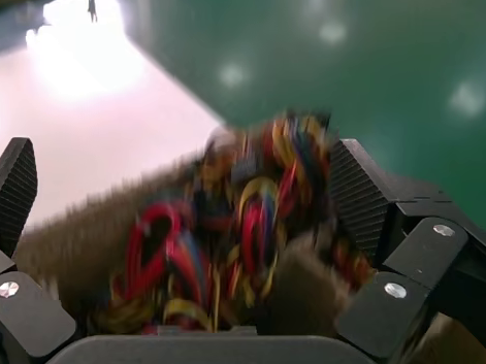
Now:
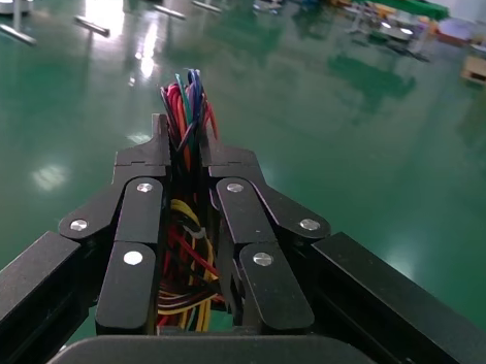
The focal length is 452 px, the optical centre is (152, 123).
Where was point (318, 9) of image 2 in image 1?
out of view
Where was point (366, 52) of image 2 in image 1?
out of view
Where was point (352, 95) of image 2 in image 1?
out of view
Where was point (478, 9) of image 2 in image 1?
out of view
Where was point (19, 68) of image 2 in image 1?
out of view
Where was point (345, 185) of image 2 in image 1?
out of view
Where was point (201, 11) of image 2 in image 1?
out of view
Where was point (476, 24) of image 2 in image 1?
out of view
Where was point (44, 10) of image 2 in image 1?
out of view
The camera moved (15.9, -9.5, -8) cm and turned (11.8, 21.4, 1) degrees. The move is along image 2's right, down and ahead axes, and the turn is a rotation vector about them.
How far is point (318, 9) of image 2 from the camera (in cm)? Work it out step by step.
Same point in image 1: out of view, so can't triangulate
Estimated depth ≈ 618.3 cm
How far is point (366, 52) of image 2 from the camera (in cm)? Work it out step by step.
Same point in image 1: out of view, so can't triangulate
Estimated depth ≈ 482.5 cm
